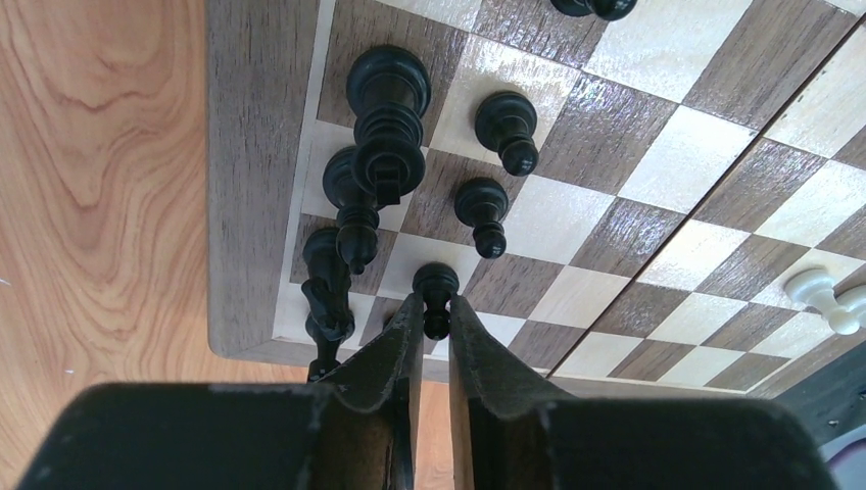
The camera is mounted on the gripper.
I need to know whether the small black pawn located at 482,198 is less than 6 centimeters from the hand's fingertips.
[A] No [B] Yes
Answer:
[B]
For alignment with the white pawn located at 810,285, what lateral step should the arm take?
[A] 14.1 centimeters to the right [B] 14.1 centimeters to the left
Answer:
[A]
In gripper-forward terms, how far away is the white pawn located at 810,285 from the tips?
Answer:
1.3 centimeters
